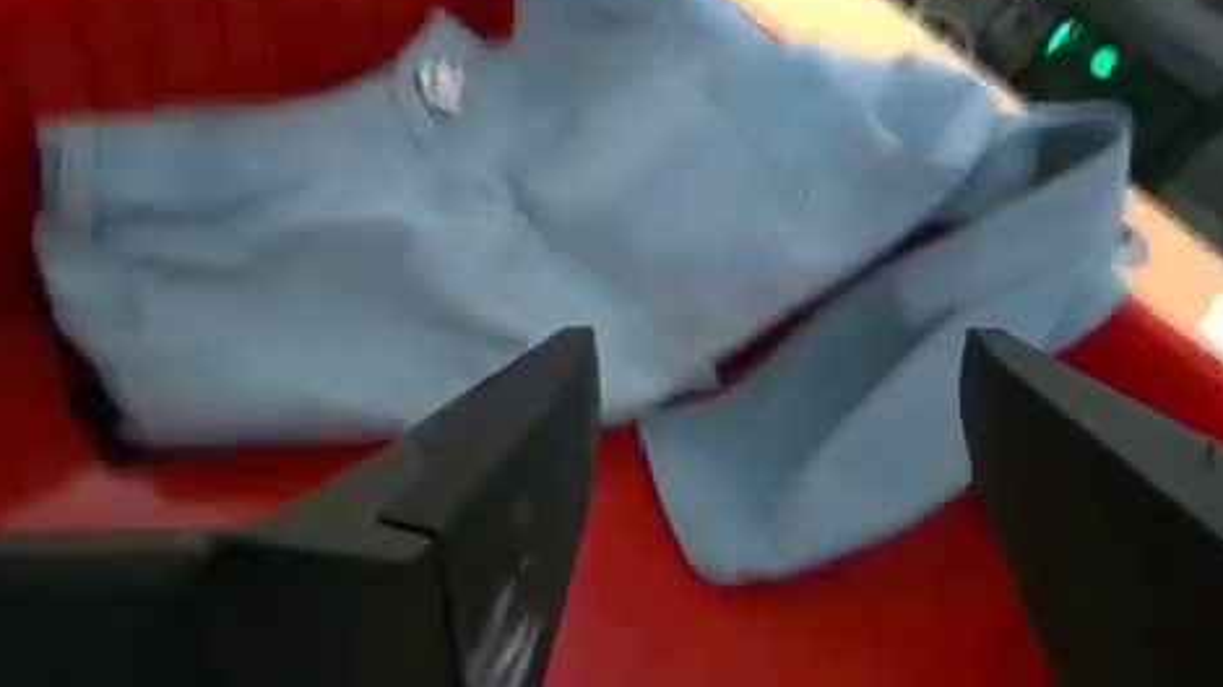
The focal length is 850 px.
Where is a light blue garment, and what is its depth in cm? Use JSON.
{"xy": [633, 173], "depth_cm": 46.7}
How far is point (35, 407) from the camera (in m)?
0.405
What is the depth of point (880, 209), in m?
0.417
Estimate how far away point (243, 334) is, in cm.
41.2
